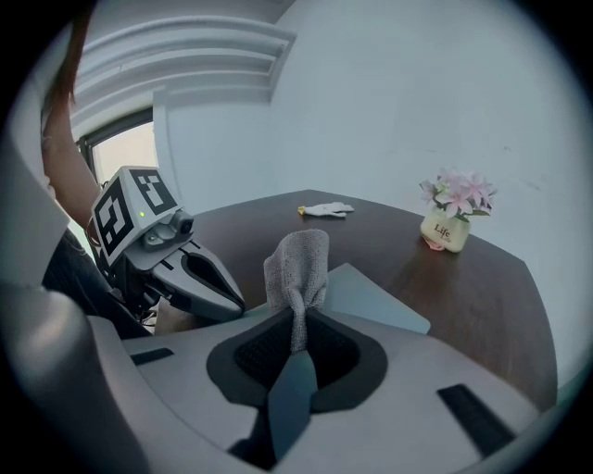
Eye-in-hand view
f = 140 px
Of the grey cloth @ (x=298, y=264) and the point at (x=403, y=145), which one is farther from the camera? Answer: point at (x=403, y=145)
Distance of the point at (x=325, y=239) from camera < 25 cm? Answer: Yes
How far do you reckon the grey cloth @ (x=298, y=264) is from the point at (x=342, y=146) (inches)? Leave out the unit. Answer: 31.7
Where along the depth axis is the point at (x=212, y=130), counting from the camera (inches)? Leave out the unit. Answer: 36.6
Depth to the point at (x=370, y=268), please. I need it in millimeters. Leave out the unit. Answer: 237
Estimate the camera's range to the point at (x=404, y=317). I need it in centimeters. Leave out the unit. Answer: 13.3
